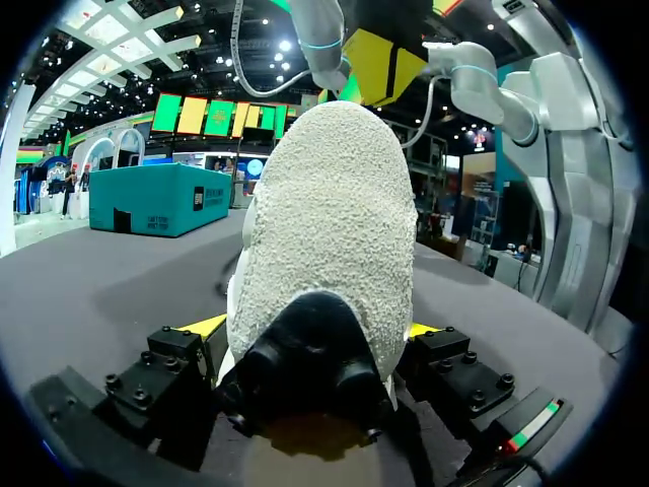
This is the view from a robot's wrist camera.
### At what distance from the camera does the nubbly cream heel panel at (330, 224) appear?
About 0.062 m

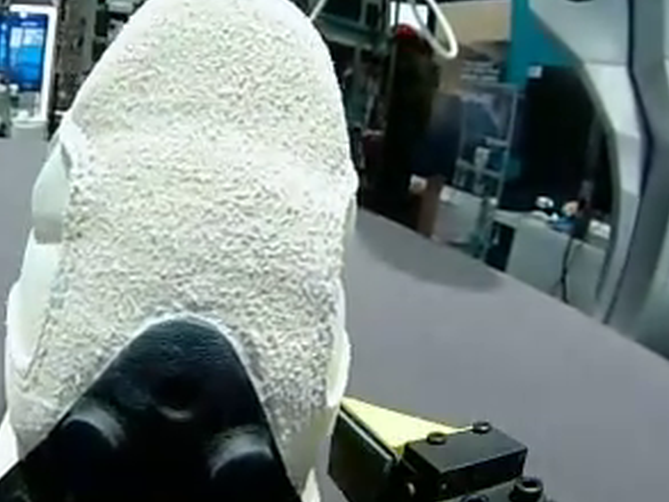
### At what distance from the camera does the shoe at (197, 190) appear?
About 0.060 m

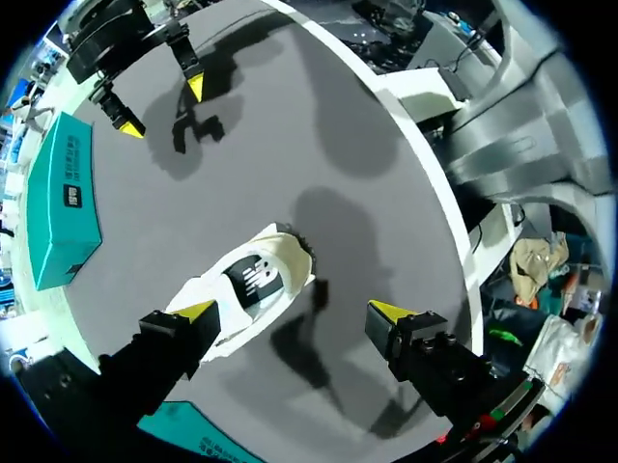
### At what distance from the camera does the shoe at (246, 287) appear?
About 0.244 m

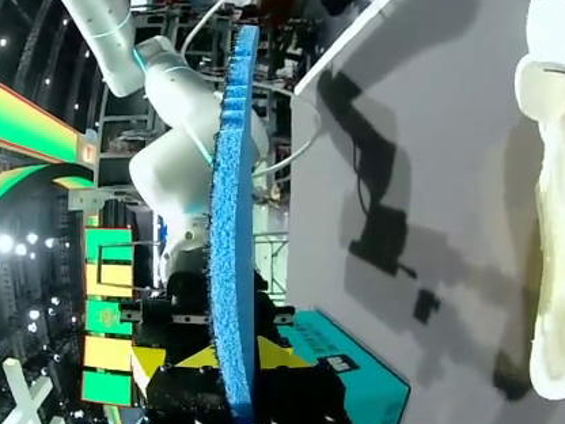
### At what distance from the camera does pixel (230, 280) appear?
About 0.059 m

